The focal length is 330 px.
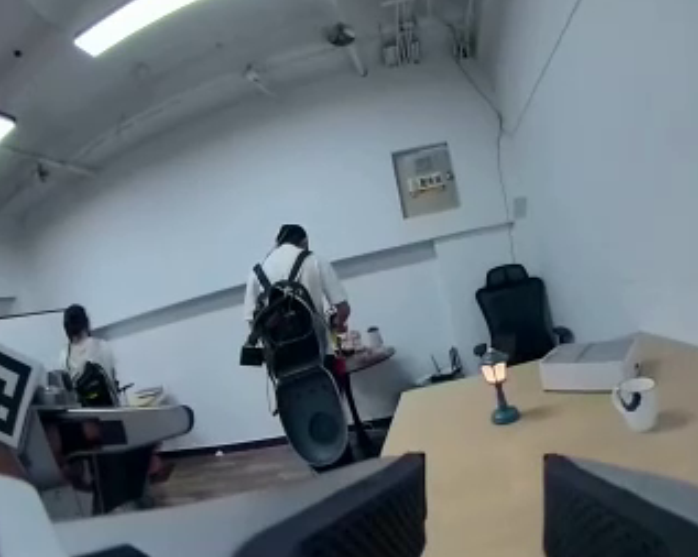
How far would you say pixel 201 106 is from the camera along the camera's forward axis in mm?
3030

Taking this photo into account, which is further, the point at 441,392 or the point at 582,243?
the point at 582,243

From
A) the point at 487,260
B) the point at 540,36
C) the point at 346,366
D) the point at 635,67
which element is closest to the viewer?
the point at 635,67

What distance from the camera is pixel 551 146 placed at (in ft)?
4.96

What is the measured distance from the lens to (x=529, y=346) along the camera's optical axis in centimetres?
209.0

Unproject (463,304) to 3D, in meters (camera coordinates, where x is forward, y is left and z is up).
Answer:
(2.501, -0.888, -0.209)

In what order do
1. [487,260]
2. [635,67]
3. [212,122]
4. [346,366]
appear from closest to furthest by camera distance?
[635,67] < [346,366] < [487,260] < [212,122]

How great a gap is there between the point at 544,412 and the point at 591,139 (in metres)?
1.16

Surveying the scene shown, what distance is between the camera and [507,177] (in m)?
2.34

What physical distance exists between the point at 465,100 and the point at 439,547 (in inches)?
115.72

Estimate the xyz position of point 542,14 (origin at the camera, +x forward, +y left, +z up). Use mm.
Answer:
(1193, -823, 1352)

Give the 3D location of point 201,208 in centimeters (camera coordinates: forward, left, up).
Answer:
(310.3, 134.8, 62.1)

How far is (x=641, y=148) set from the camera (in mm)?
755

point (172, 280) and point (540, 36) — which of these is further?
point (172, 280)

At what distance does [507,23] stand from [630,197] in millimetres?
1587

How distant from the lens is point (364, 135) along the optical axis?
8.918ft

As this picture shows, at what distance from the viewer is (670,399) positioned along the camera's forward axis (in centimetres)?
46.3

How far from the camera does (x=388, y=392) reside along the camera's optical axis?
2.68 m

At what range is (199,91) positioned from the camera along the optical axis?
2.72 m

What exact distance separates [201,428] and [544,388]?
10.966 feet

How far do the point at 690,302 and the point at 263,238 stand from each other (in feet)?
9.49

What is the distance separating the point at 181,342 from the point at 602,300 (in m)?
3.44

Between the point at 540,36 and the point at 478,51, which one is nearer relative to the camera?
the point at 540,36
